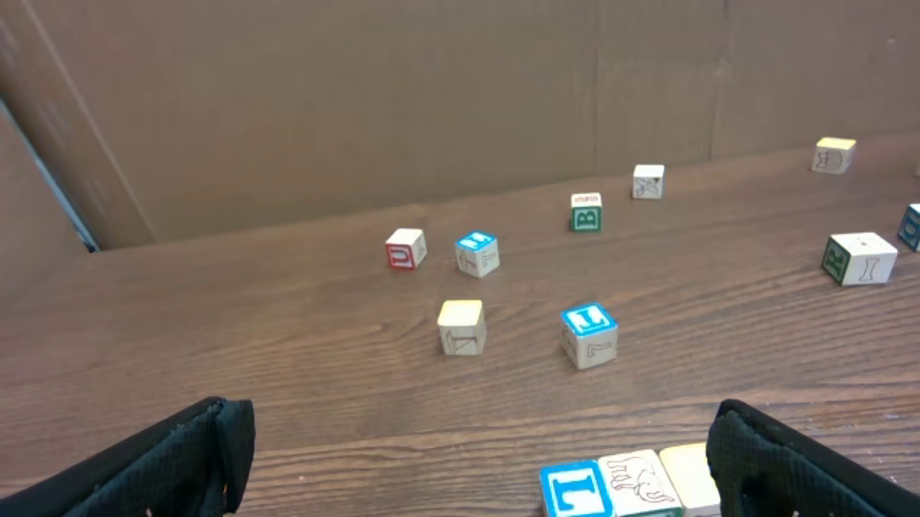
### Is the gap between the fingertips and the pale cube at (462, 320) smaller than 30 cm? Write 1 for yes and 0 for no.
1

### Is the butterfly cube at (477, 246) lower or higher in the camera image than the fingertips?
higher

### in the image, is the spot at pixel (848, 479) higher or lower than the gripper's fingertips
lower

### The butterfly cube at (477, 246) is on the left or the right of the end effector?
right

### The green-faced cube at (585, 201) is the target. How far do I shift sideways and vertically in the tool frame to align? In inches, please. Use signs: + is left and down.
[-4.9, 3.3]

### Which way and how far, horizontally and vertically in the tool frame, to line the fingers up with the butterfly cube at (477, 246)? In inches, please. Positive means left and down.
[-0.6, 4.1]

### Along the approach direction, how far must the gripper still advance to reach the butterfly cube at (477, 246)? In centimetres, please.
31.9

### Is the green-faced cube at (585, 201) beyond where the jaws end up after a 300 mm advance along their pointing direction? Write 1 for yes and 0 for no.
1

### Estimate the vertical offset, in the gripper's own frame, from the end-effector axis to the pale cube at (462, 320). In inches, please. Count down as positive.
4.6

